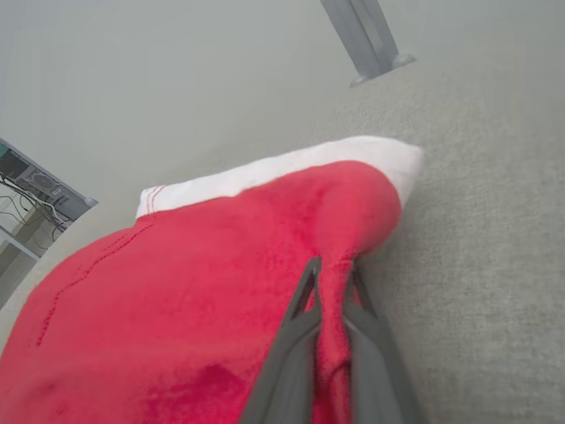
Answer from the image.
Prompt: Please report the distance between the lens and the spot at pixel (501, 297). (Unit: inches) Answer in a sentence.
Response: The estimated depth of the spot at pixel (501, 297) from the camera is 3.7 inches.

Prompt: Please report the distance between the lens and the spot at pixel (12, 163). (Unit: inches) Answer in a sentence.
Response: The spot at pixel (12, 163) lies at roughly 54.6 inches from the camera.

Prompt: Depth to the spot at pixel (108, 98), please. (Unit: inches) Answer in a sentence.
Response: Along the camera's viewing axis, the spot at pixel (108, 98) is 30.8 inches out.

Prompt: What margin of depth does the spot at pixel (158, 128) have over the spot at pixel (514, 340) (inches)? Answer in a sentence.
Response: How much farther the spot at pixel (158, 128) is than the spot at pixel (514, 340) from the camera: 28.7 inches.

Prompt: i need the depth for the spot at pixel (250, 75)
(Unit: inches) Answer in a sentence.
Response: Seen from the camera, the spot at pixel (250, 75) lies at a depth of 25.7 inches.

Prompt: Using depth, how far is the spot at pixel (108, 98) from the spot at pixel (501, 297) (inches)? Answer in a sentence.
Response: In the real scene, the spot at pixel (108, 98) and the spot at pixel (501, 297) are separated by 33.4 inches, point to point.

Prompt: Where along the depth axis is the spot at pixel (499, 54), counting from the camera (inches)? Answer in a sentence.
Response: From where the picture was taken, the spot at pixel (499, 54) is about 7.2 inches away.

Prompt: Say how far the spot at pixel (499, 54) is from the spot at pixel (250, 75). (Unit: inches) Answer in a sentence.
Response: The direct distance between the spot at pixel (499, 54) and the spot at pixel (250, 75) works out to 20.6 inches.

